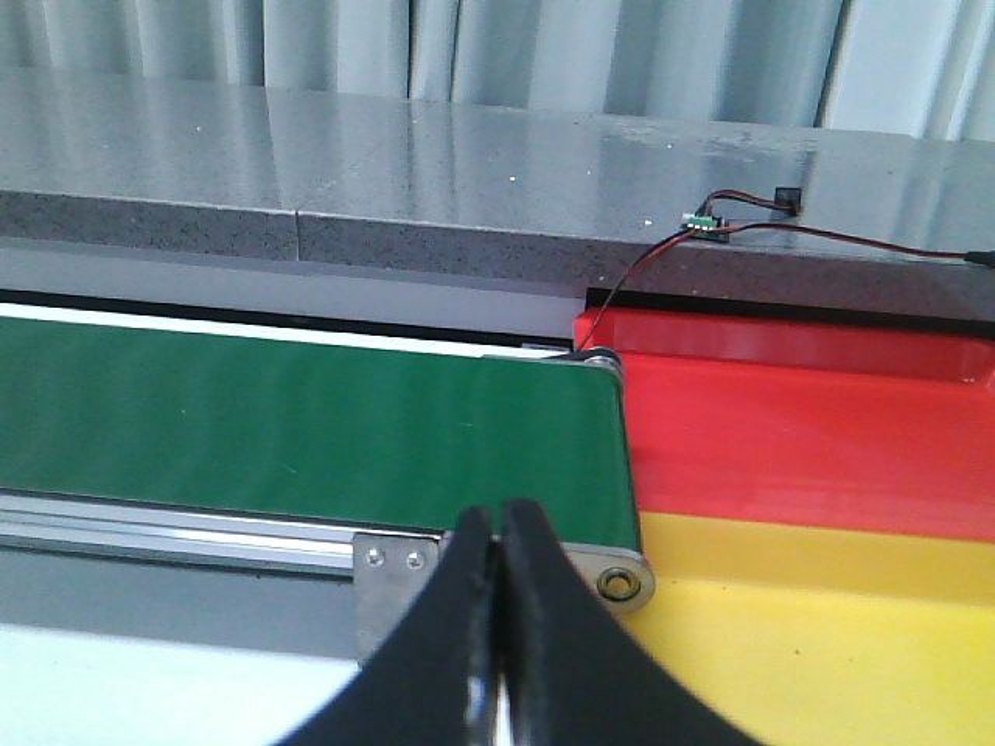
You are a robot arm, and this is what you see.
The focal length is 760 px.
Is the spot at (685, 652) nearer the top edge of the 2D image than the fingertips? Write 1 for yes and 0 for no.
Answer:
0
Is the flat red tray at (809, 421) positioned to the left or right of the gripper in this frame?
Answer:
Right
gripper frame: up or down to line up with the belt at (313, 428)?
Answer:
Down
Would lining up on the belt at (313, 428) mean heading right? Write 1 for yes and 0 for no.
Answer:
0
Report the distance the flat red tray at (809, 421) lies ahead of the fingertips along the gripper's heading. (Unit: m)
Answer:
0.370 m
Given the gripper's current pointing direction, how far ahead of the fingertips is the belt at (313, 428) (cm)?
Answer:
21.9 cm
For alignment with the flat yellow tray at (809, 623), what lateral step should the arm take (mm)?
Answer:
Right 139 mm
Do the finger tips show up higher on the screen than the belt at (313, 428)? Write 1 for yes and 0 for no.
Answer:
0
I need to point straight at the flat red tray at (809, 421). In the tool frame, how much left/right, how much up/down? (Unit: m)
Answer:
Right 0.206 m, down 0.151 m
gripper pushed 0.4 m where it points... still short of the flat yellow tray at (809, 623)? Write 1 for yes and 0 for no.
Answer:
0
